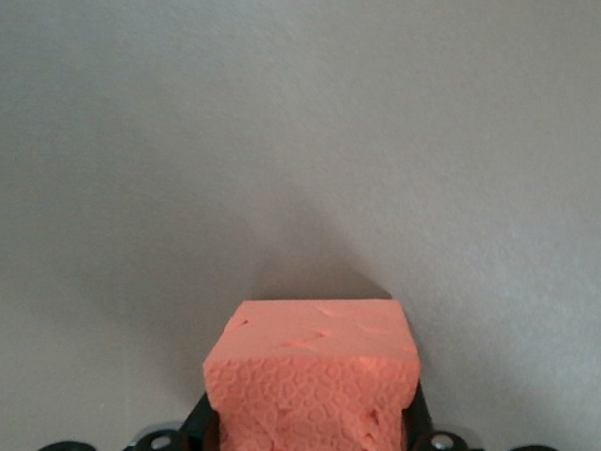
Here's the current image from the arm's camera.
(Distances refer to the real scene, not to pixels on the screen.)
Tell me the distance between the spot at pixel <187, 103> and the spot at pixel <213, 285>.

~6.8 cm

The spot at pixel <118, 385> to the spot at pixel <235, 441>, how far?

~8.7 cm

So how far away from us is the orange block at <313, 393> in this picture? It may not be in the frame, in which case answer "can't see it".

~13.0 cm

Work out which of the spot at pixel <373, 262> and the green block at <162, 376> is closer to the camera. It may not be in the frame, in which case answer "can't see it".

can't see it

